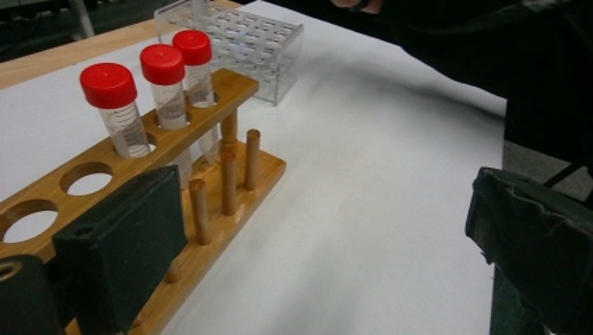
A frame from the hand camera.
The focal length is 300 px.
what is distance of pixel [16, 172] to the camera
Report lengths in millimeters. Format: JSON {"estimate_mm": 248}
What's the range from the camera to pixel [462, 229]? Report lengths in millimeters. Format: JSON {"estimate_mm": 266}
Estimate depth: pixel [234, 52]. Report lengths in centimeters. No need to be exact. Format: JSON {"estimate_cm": 34}
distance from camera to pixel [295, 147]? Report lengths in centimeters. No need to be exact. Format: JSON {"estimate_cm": 32}
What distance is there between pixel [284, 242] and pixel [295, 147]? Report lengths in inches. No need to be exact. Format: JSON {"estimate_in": 5}
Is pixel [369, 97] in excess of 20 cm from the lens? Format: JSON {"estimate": true}
